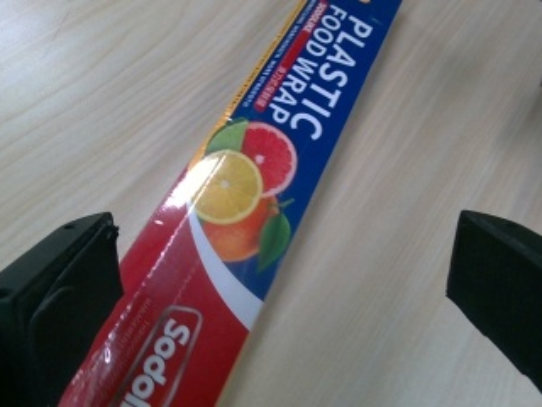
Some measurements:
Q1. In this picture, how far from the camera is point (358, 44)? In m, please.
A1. 0.194 metres.

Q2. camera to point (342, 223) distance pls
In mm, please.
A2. Maybe 205 millimetres.

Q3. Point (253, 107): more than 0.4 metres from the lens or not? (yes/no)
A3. no

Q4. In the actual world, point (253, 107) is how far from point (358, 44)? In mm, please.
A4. Around 73 millimetres.

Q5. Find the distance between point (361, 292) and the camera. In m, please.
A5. Point (361, 292) sits about 0.190 metres away.

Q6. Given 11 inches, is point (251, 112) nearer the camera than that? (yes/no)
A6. yes

